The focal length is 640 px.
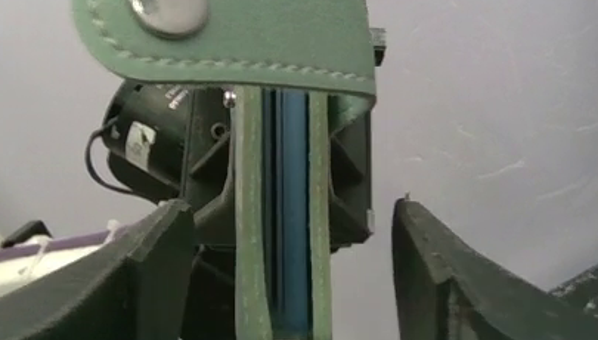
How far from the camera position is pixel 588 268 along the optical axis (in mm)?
754

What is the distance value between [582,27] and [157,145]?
22.44 inches

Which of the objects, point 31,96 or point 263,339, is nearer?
point 263,339

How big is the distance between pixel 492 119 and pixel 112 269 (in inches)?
26.67

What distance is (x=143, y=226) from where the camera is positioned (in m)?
0.135

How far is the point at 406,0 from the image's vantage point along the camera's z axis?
0.691 meters

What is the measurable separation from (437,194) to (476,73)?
0.488ft

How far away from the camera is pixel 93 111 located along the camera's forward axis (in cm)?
72.0

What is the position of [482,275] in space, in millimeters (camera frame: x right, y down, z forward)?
(28, 16, 97)

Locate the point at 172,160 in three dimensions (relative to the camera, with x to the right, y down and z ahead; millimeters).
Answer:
(-63, -5, 322)

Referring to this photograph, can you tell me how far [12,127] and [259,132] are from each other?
0.651 m

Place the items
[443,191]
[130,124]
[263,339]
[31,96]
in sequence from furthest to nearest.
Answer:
[443,191] → [31,96] → [130,124] → [263,339]

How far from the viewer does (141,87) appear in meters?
0.326

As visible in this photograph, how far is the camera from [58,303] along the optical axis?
93 millimetres

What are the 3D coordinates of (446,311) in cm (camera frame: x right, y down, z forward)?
(2.3, 2.2, 9.9)

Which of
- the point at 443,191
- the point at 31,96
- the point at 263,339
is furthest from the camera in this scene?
the point at 443,191

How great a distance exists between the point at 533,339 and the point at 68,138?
0.715 meters

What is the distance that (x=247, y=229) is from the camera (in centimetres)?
14.7

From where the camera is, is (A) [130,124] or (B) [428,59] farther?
(B) [428,59]

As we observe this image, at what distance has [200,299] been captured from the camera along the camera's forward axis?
35.7 centimetres

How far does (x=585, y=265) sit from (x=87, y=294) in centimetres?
76.7

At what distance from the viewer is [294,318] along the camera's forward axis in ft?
0.491

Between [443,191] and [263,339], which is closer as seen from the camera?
[263,339]
